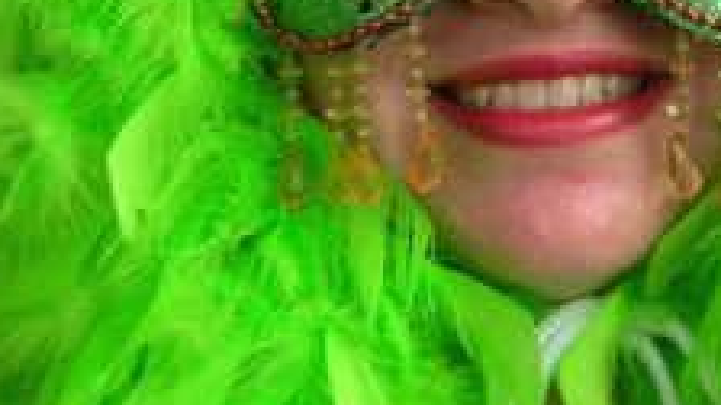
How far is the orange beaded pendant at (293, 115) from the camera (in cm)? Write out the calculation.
Opposite edges: (292, 52), (292, 209)
Real size ≈ 4.1 cm
Size in the image = 209 − 52 = 157 px
Focal length ≈ 2170 px
Distance = focal length × real size / size in the image = 2170 × 4.1 / 157 = 56.7 cm
